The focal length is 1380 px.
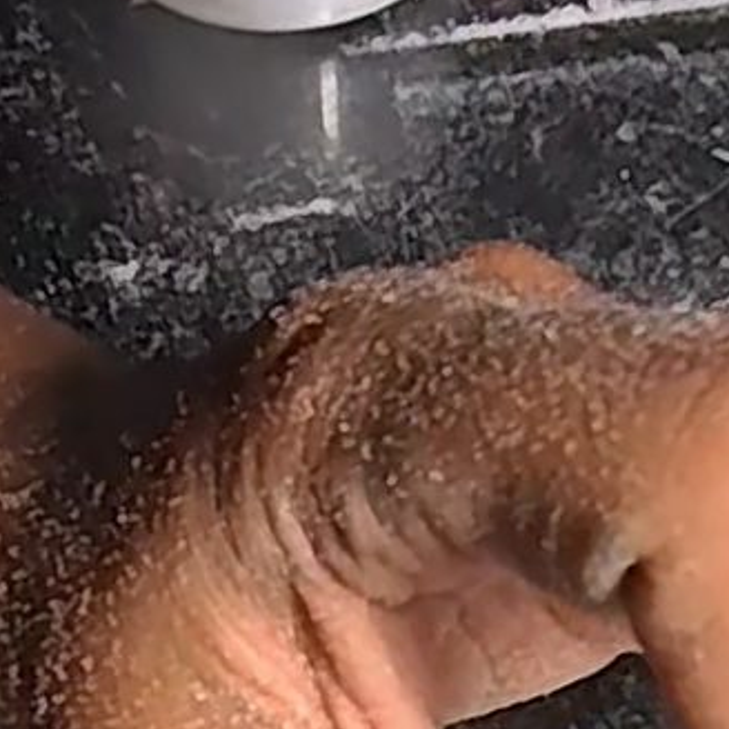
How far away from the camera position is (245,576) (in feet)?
0.39

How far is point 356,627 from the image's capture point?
0.12m

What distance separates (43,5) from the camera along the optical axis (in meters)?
0.32

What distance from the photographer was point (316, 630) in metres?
0.12

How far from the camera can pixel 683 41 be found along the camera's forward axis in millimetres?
310

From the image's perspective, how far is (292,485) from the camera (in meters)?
0.11

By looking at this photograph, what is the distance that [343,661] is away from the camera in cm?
11.9
